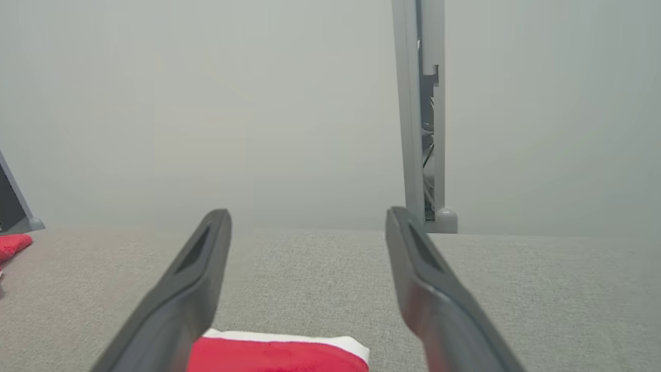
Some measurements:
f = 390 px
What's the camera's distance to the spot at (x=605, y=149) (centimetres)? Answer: 61.4 centimetres
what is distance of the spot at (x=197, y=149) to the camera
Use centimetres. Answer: 75.7 centimetres
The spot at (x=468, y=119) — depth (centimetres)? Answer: 64.5 centimetres
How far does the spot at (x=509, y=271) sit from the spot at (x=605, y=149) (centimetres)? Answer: 38.4 centimetres
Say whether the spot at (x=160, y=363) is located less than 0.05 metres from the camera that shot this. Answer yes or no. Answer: no
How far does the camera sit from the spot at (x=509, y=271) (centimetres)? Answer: 36.8 centimetres
